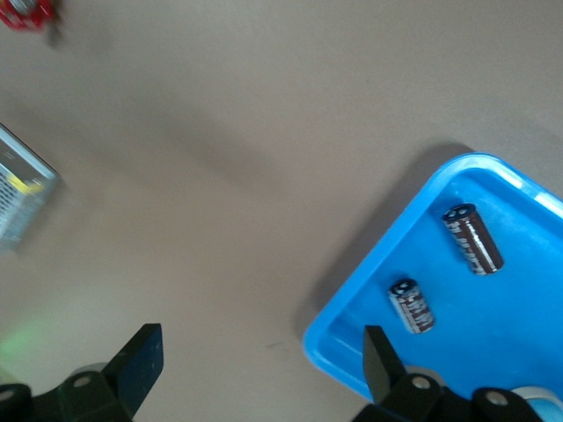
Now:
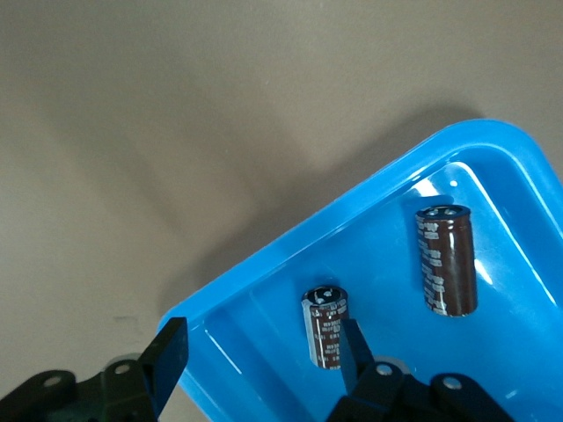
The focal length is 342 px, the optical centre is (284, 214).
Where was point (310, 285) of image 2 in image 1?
[390, 283]
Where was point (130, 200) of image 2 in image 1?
[256, 269]
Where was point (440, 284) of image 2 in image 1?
[473, 257]
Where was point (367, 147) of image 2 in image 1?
[396, 187]
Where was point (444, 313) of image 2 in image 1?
[484, 273]
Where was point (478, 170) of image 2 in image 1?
[472, 179]
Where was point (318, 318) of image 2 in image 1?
[403, 303]
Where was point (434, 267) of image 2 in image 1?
[466, 248]
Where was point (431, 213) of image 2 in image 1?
[451, 215]
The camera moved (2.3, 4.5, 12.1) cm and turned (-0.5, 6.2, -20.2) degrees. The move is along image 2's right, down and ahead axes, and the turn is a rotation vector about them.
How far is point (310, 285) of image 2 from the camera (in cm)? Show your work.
Same point in image 1: (390, 283)
Lens distortion: small
Corrected for the turn = (390, 283) rotated by (0.5, -6.2, 20.2) degrees = (322, 304)
Parallax in y = 304 − 285 = 19 px
Pixels from centre = 304 − 214 = 90 px
Depth = (focal length × move down − pixels from centre × move ahead) / parallax = (342 × 4.5 − 90 × 12.1) / 19 = (1539 − 1089) / 19 = 450 / 19 = 23.7 cm
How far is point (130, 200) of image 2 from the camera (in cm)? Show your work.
Same point in image 1: (256, 269)
Lens distortion: small
Corrected for the turn = (256, 269) rotated by (0.5, -6.2, 20.2) degrees = (202, 247)
Parallax in x = 202 − 130 = 72 px
Pixels from centre = 202 − 284 = -82 px
Depth = (focal length × move right − pixels from centre × move ahead) / parallax = (342 × 2.3 − (-82) × 12.1) / 72 = (786.6 − (-992.2)) / 72 = 1778.8 / 72 = 24.7 cm
